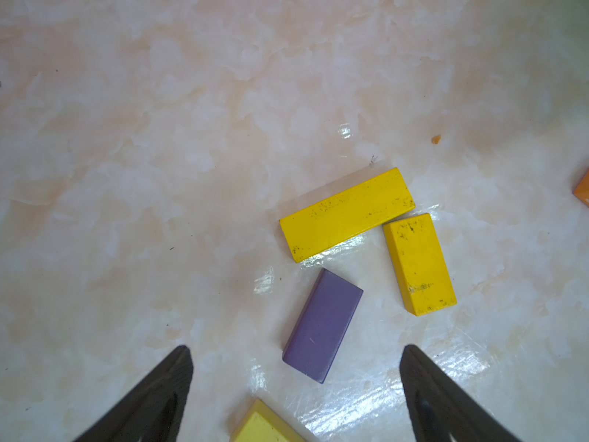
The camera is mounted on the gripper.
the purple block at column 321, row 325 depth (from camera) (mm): 158
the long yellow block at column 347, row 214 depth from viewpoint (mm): 165
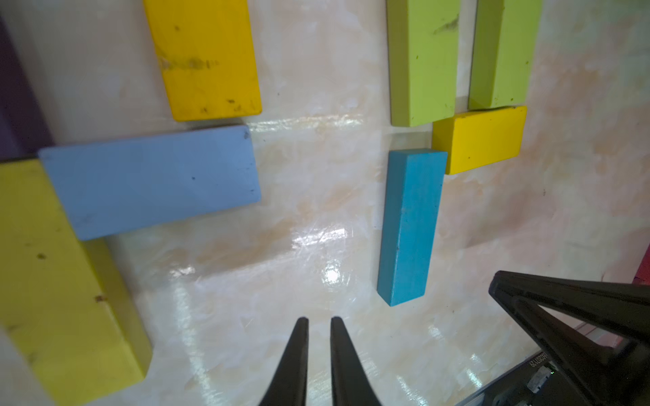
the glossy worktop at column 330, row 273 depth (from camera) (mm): 137
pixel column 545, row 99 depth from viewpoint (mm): 165
